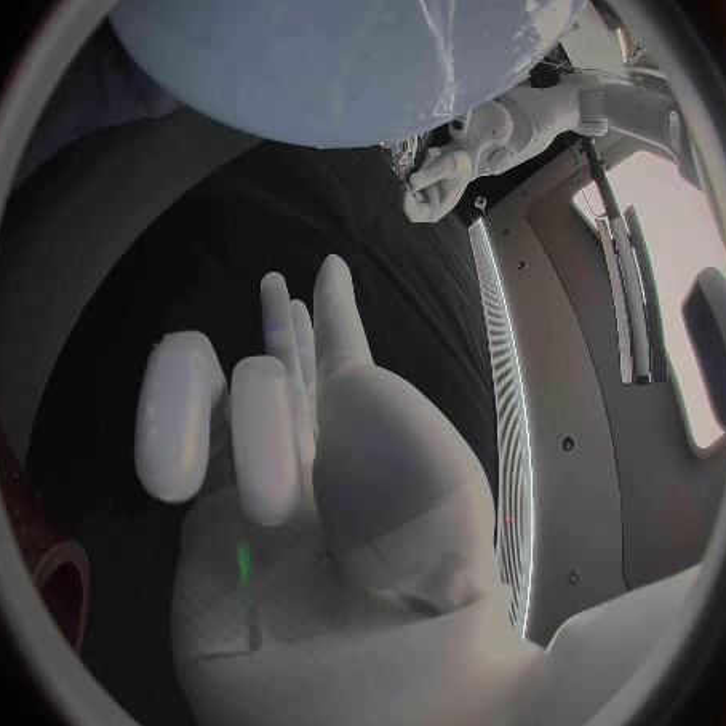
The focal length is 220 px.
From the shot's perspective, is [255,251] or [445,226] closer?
[255,251]

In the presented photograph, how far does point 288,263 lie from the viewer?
0.609 m

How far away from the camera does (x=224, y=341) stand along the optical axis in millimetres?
446

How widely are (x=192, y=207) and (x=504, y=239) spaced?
2.519m

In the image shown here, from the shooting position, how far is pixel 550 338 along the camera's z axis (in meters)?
1.201

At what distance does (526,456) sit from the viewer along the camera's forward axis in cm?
110.8

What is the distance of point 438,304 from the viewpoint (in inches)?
47.50

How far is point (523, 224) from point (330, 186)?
201.3 cm

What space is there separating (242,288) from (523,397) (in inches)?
66.21

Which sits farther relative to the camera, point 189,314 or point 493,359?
point 493,359

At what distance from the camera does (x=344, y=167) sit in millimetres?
936

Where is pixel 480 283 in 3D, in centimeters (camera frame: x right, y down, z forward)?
(119.6, -63.6, 193.7)

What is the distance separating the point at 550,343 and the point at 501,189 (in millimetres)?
1715

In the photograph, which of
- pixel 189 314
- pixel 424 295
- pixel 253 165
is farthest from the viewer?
pixel 424 295

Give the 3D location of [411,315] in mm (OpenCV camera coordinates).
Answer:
(229, -176, 980)

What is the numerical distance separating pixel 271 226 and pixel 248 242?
0.325 ft

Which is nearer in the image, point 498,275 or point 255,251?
point 255,251

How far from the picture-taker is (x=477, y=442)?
3.745 ft

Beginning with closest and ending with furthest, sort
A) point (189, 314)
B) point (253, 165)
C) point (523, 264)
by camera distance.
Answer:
point (189, 314) < point (253, 165) < point (523, 264)

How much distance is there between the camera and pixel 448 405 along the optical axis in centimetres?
101.9

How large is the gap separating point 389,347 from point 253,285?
511mm

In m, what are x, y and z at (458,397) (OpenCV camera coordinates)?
(0.518, 0.151, 1.101)

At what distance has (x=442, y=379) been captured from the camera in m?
1.030
